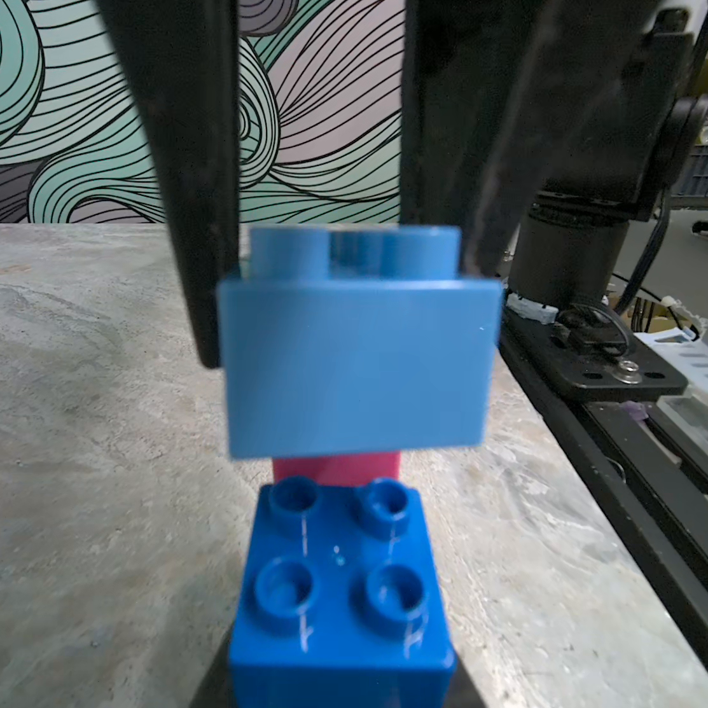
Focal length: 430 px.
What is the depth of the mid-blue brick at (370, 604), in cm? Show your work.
True size: about 2.9 cm
Opposite edges: (240, 601), (443, 607)
Size in the image = sqrt((443 - 240)^2 + (607 - 601)^2) = 203 px
Distance = focal length * true size / size in the image = 430 * 2.9 / 203 = 6.1 cm
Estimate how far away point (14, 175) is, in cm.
52.8
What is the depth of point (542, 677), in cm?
12.0
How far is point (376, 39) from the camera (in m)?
0.478
